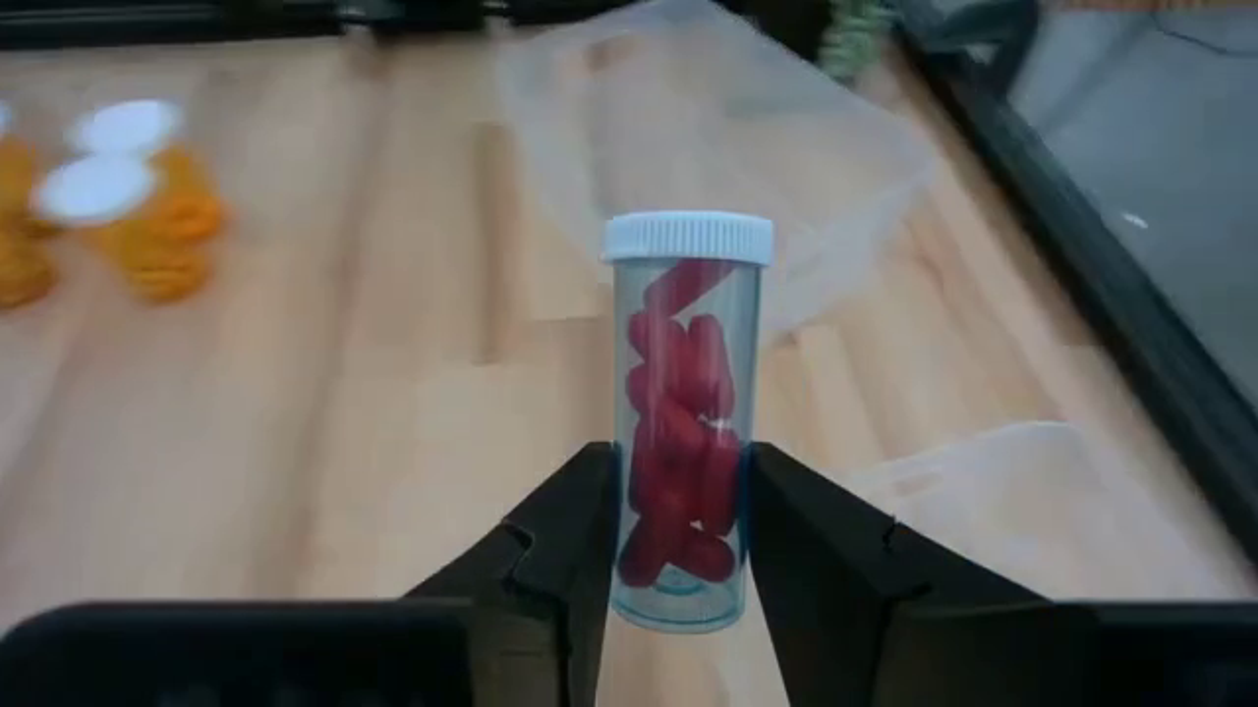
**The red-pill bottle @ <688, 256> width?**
2.2 cm

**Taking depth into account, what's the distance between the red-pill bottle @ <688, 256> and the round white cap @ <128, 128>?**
36.0 cm

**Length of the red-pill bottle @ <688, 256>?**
6.4 cm

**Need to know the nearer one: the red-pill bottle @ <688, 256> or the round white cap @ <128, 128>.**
The red-pill bottle

